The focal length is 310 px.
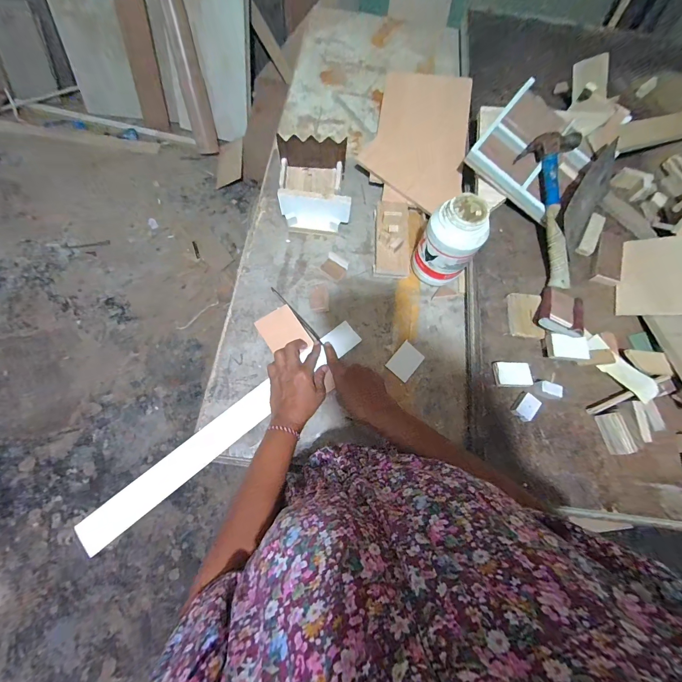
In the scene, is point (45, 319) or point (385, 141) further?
point (45, 319)

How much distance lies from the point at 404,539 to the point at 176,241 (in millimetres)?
1799

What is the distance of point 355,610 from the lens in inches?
7.52

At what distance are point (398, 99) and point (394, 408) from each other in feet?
2.33

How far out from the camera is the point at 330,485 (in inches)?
13.09

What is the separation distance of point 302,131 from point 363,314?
50.4 cm

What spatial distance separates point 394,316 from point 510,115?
17.73 inches

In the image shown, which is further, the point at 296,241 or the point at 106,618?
the point at 106,618

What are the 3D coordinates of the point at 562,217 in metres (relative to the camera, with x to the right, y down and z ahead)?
(0.383, -0.213, 0.544)

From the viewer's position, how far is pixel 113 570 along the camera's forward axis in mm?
1171

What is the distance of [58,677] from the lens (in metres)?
1.08

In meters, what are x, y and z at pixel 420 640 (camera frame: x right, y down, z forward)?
(0.045, 0.171, 0.178)

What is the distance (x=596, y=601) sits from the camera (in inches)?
7.22

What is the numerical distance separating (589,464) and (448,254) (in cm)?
38.3

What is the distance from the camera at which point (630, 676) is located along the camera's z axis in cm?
14.7

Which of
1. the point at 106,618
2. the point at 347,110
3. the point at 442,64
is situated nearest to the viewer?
the point at 347,110

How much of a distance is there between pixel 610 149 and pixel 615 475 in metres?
0.57

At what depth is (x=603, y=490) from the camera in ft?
1.49

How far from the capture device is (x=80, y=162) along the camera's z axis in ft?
5.98

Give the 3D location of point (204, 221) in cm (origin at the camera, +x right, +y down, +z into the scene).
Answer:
(-72.6, -63.5, 166.9)

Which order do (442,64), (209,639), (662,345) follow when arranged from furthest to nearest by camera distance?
(442,64)
(662,345)
(209,639)

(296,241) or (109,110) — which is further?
(109,110)

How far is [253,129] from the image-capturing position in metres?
1.85
